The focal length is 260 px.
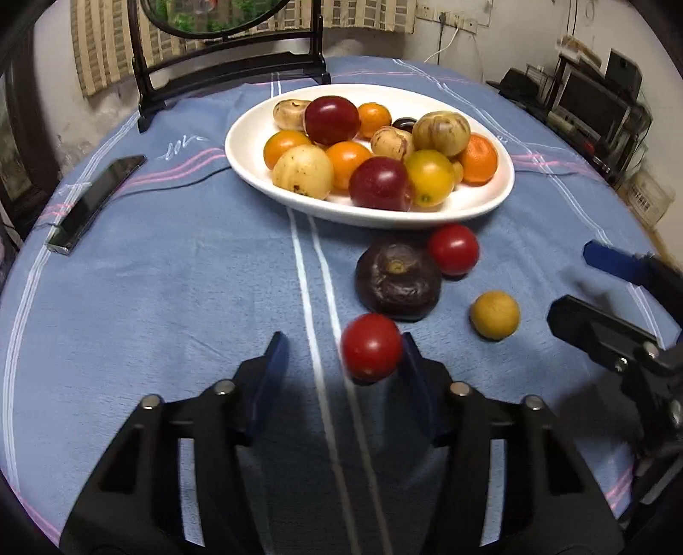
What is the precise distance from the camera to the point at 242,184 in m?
0.192

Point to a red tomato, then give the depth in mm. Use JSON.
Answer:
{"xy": [453, 250], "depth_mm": 135}

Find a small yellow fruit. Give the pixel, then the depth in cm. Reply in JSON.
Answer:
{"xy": [495, 315], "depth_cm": 11.4}

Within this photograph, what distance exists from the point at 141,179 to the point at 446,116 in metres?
0.293

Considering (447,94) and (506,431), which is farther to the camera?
(447,94)

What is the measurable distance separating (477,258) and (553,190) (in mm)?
201

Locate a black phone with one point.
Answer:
(94,203)

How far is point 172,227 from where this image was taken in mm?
167

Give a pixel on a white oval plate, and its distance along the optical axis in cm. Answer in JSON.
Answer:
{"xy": [491, 205], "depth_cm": 14.3}

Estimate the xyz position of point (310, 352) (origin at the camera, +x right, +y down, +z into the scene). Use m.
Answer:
(-0.015, 0.040, 0.122)

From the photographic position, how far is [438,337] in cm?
12.7

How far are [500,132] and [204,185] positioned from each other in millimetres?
376

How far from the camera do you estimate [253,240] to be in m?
0.161

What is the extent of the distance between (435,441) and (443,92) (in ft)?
1.643

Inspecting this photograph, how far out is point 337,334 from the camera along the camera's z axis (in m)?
0.128

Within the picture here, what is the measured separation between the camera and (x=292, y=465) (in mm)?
89

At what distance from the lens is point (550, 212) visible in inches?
7.60

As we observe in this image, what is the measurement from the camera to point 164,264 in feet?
0.484

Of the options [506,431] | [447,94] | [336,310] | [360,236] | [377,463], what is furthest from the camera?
[447,94]

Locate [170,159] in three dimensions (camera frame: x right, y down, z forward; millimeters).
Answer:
(-189, -123, 226)

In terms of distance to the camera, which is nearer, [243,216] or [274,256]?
[274,256]

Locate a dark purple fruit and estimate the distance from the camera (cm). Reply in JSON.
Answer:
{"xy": [397, 282], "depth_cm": 12.3}
